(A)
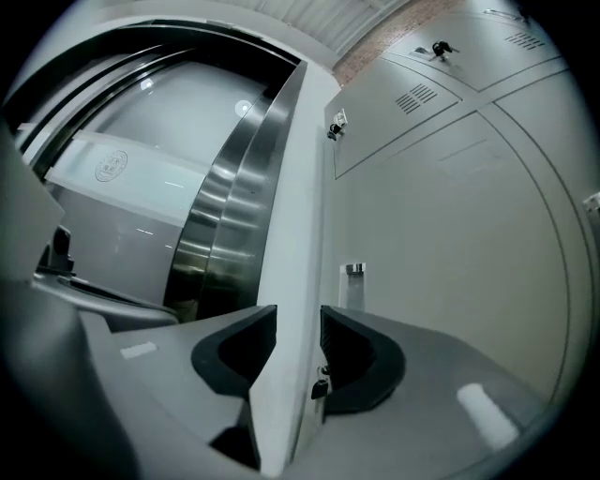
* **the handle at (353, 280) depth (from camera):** 0.180m
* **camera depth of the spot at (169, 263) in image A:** 0.289m
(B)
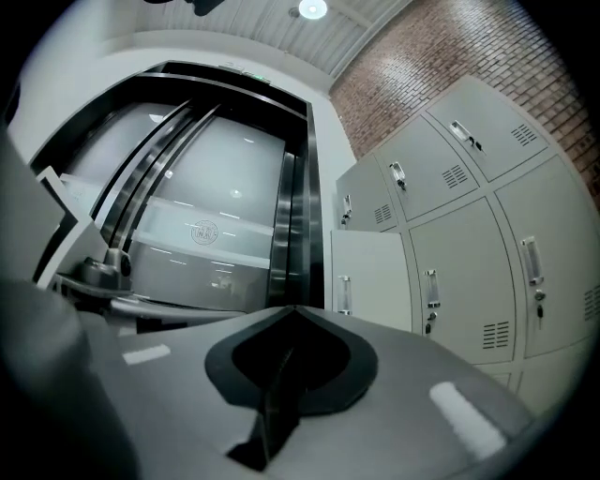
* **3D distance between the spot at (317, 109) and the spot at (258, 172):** 1.465m
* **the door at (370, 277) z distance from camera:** 0.384m
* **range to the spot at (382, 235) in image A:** 0.162m
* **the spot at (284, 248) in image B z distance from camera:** 0.793m
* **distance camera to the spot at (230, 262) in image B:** 0.638m
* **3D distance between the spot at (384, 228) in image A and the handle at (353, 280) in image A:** 0.080m
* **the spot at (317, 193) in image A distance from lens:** 0.316m
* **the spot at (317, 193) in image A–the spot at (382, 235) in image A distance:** 0.194m
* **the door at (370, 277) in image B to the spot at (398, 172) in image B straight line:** 0.433m
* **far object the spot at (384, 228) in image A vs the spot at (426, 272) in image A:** the spot at (384, 228) in image A
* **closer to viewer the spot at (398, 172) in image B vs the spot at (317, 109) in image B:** the spot at (398, 172) in image B
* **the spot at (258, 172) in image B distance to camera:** 0.904m
